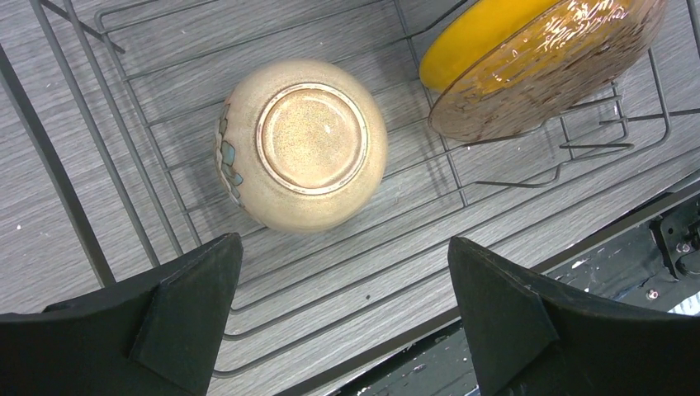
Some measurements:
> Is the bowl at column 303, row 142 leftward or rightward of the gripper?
left
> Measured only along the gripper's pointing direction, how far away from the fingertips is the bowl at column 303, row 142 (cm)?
approx. 6.1 cm
